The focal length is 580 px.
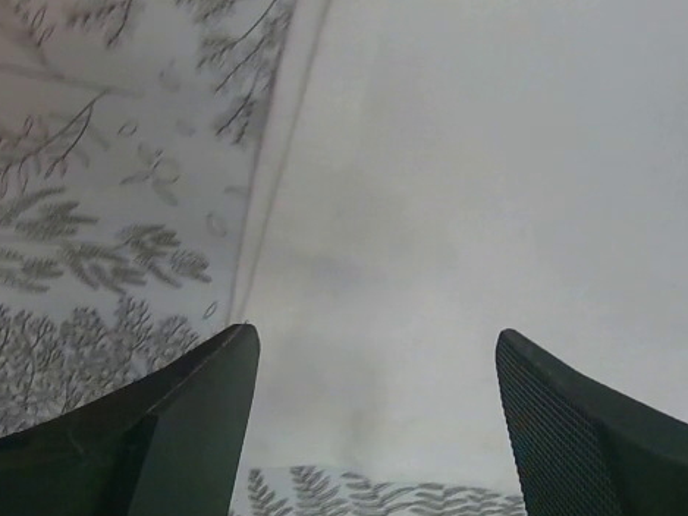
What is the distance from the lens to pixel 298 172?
0.204 m

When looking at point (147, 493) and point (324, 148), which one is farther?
point (324, 148)

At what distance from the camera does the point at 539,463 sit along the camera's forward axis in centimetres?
10.6

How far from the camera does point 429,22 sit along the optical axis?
19.8 centimetres

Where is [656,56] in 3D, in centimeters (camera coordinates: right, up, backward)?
(11.9, 7.7, -21.3)

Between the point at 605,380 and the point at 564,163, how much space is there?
0.097 metres

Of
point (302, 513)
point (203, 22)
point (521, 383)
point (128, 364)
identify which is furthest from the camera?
point (302, 513)

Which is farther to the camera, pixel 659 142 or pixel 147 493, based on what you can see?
pixel 659 142

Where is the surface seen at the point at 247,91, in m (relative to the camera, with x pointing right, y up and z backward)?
(-0.032, 0.055, -0.195)

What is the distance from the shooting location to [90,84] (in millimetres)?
188

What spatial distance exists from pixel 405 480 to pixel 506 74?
0.167 metres

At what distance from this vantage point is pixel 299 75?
19.6cm

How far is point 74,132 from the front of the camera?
0.624 feet

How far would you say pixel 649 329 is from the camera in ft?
0.783

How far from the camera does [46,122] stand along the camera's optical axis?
7.42 inches

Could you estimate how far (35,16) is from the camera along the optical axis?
18.1cm

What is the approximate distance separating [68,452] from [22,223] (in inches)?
5.78

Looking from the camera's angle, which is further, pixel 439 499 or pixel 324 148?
pixel 439 499

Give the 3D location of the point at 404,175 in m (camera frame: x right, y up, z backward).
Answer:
(0.022, 0.030, -0.209)

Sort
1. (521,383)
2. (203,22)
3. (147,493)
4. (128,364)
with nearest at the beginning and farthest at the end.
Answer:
(147,493)
(521,383)
(203,22)
(128,364)

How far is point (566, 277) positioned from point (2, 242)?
20.6 centimetres

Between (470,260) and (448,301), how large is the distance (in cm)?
1.8

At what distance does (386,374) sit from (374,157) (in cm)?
8.5
